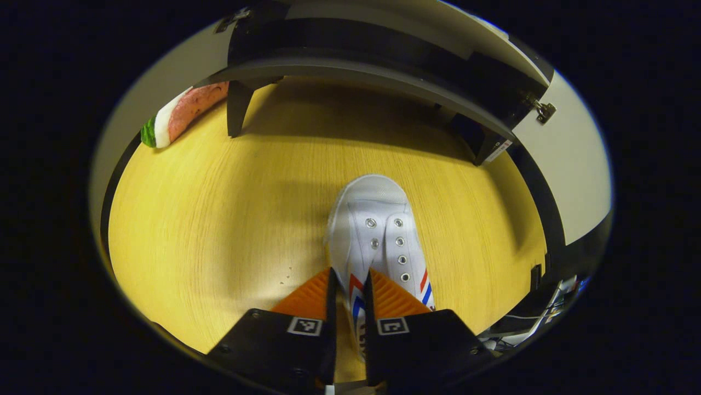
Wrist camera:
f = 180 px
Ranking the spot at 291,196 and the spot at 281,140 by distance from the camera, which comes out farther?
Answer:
the spot at 281,140
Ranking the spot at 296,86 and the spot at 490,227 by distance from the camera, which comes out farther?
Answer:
the spot at 296,86
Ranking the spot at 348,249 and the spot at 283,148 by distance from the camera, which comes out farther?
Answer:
the spot at 283,148
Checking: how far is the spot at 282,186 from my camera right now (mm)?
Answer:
214 millimeters
